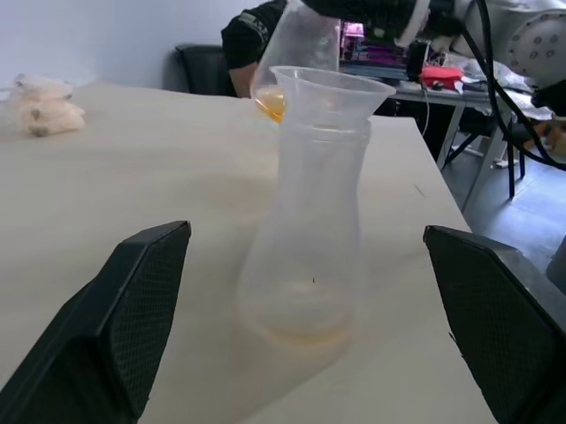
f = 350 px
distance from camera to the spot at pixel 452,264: 86mm
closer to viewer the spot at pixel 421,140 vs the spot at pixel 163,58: the spot at pixel 421,140
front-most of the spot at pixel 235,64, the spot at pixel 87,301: the spot at pixel 87,301
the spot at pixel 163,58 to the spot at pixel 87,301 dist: 1008mm
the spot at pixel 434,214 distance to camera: 354mm
